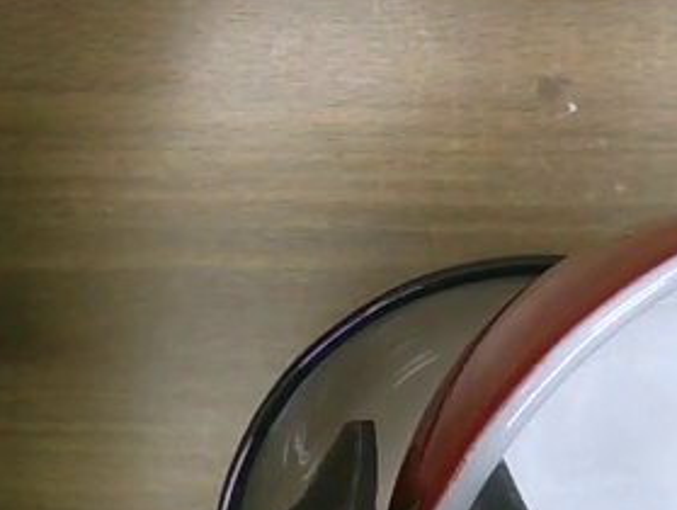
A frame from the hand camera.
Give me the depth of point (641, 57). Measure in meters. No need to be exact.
0.22 m.
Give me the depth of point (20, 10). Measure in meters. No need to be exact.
0.24 m.
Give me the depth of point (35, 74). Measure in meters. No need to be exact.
0.24 m.
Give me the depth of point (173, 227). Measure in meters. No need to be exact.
0.24 m.
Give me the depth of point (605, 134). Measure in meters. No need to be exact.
0.23 m.
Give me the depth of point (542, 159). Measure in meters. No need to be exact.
0.23 m.
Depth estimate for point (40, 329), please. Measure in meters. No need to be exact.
0.25 m.
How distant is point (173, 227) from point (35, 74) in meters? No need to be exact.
0.05 m.
